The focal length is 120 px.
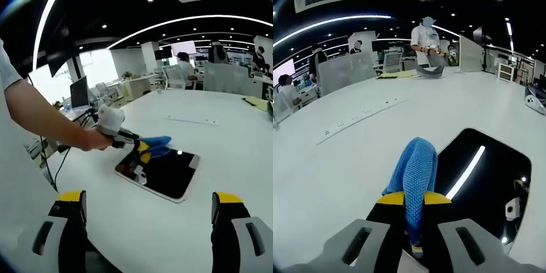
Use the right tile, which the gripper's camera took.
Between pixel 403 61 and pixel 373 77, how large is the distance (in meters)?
3.87

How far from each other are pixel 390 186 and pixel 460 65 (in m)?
1.10

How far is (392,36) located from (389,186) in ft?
20.19

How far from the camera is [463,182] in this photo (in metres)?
0.13

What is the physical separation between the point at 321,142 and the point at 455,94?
447 millimetres

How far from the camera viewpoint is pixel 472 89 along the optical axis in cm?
46.2

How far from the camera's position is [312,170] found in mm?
162

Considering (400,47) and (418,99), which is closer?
(418,99)

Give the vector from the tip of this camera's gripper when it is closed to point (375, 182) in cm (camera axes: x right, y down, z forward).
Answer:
(-4.3, 0.8, 2.4)

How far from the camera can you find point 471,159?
0.16 meters

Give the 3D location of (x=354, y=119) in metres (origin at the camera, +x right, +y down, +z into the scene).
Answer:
(-0.146, -0.047, 0.295)

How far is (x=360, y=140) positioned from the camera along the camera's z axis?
22.2 centimetres

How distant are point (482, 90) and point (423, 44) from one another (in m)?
1.16

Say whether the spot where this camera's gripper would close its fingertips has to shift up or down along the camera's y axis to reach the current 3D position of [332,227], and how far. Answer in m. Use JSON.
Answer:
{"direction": "down", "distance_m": 0.057}

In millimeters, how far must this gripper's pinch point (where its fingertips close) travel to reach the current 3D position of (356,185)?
76

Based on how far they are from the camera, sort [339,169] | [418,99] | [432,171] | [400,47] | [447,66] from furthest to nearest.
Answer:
[400,47] → [447,66] → [418,99] → [339,169] → [432,171]

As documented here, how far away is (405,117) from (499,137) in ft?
0.71

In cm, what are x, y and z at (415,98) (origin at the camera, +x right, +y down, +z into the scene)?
(1.9, -12.2, 37.3)

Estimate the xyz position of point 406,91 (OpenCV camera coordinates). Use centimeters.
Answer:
(-1.0, -17.5, 44.3)

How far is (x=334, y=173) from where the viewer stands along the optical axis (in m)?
0.16

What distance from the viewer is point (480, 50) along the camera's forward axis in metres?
1.02

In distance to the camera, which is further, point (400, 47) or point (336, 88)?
point (400, 47)

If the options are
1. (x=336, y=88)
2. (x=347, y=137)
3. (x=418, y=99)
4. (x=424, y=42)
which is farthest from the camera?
(x=424, y=42)

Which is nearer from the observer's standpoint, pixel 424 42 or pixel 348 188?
pixel 348 188

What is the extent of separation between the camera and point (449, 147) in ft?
0.60

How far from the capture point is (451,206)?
0.07 metres

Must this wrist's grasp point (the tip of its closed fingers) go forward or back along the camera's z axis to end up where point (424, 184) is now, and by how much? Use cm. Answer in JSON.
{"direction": "back", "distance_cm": 2.5}
